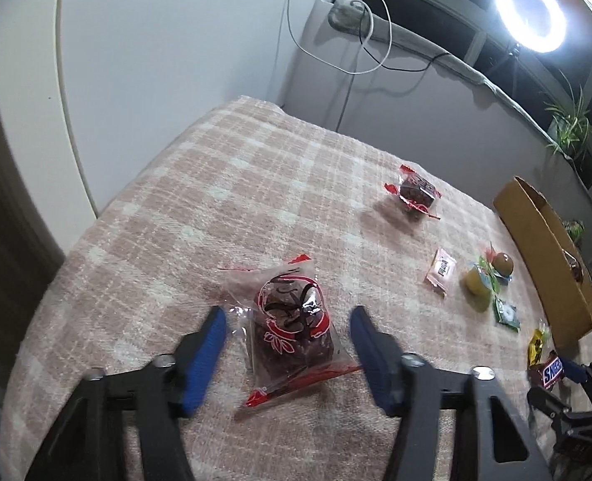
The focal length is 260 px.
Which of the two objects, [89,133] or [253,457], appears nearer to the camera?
[253,457]

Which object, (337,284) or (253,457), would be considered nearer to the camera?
(253,457)

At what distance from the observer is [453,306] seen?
159mm

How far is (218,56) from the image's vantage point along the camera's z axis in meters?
0.202

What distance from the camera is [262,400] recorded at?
3.03 inches

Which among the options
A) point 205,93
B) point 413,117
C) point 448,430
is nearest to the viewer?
point 448,430

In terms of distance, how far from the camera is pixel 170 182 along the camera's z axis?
15.9 cm

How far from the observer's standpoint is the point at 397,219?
204mm

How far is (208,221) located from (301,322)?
0.089m

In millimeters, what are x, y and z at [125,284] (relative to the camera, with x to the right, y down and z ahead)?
(-88, 22, 109)

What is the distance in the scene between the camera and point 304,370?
0.087 metres

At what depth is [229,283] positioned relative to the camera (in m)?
0.128

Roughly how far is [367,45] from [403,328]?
0.622 m

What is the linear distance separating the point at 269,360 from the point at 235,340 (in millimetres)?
26

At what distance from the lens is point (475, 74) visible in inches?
16.47

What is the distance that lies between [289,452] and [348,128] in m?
0.703

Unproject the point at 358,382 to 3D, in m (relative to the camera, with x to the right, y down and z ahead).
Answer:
(0.031, 0.070, 0.109)

